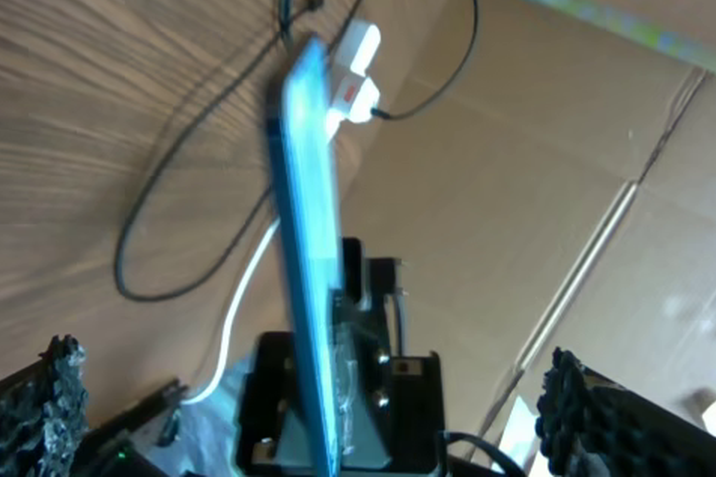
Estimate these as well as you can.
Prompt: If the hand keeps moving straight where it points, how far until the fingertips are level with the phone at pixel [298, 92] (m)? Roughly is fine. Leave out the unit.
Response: 0.05

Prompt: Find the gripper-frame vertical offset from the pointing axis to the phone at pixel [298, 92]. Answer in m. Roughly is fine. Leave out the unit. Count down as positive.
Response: -0.04

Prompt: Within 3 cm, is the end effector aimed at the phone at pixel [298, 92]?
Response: Nope

